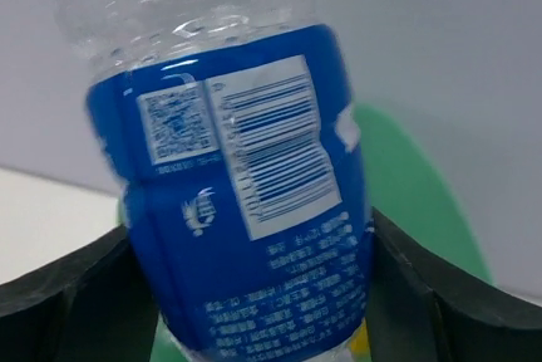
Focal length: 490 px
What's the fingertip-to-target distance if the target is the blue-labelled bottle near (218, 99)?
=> About 0.063 m
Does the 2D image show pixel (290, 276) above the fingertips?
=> No
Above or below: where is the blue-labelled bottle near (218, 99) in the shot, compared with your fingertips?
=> Above
